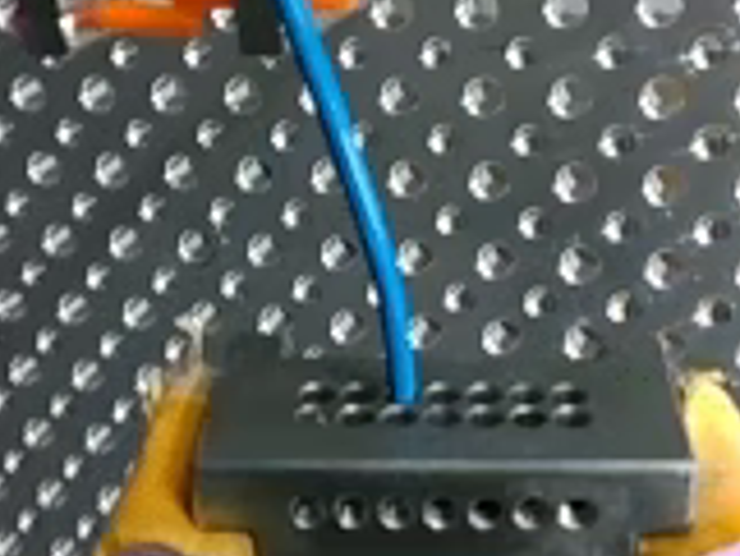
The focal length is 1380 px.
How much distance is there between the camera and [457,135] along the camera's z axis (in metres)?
0.32

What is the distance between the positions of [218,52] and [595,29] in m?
0.09

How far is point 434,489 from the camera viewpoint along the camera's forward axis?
0.361ft

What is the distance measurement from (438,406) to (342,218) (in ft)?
0.71

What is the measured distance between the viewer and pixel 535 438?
112mm

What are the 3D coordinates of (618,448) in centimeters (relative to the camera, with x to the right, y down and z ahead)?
(2.0, 1.4, 11.0)

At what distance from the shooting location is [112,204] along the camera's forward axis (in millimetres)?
355

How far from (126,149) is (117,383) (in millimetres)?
69

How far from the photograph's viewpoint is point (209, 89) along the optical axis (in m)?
0.33

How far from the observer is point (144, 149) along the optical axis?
1.131 ft

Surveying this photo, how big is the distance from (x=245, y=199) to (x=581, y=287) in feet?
0.28

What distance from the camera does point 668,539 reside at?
0.11 m

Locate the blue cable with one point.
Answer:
(324, 89)

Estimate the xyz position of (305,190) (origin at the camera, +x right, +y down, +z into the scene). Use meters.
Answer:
(-0.015, -0.021, 0.333)

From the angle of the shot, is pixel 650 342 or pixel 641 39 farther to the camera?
pixel 650 342

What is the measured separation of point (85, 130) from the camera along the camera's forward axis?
349mm

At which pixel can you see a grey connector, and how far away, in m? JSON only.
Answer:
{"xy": [443, 443], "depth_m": 0.112}
